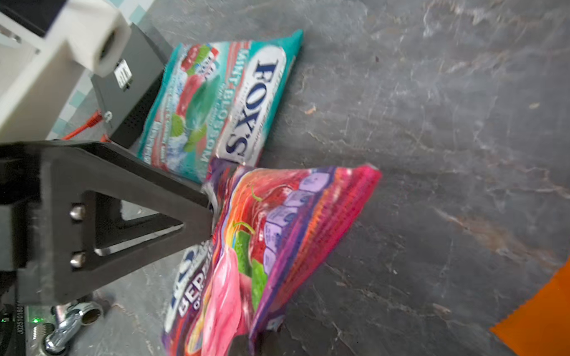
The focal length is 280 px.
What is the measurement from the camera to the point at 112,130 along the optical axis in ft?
0.994

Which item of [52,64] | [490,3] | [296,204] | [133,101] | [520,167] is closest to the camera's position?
[296,204]

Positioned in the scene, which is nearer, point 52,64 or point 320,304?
point 52,64

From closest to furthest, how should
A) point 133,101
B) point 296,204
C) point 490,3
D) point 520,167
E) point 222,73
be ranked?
point 296,204 → point 520,167 → point 490,3 → point 222,73 → point 133,101

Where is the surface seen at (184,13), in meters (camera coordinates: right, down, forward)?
(-0.136, -0.204, 0.374)

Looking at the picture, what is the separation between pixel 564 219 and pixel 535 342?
52 mm

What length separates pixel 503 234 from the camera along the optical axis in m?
0.140

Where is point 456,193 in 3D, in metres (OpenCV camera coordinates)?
(0.086, 0.008, 0.155)

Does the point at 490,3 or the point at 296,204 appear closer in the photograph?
the point at 296,204

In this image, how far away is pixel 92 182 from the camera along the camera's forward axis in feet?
0.384

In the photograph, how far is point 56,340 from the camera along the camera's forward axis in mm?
226

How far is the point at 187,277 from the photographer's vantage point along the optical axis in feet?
0.494

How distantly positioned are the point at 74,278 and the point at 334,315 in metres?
0.133

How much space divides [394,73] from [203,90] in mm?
156

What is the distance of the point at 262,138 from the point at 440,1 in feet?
0.463

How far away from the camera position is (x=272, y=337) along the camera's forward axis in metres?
0.087

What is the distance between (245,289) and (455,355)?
101 mm

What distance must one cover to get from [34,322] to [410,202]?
403 mm

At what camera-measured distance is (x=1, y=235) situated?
0.100 m

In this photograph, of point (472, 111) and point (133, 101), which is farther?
point (133, 101)

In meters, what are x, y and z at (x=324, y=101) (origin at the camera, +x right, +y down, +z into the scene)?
(0.027, -0.052, 0.215)

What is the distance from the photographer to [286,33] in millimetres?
262

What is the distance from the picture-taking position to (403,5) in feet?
0.703
